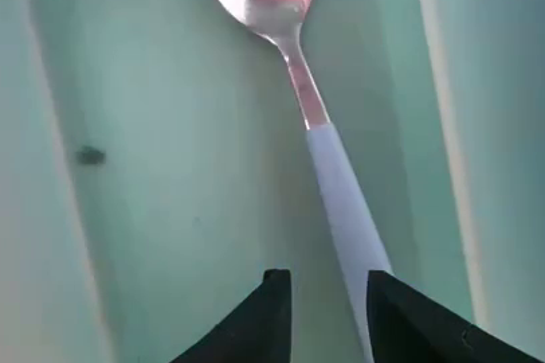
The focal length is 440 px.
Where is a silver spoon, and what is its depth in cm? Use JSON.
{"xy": [267, 4], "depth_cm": 12.2}
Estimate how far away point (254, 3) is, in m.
0.121
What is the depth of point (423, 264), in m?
0.133
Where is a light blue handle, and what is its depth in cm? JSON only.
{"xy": [360, 249], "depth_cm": 13.3}
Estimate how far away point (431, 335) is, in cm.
7.2
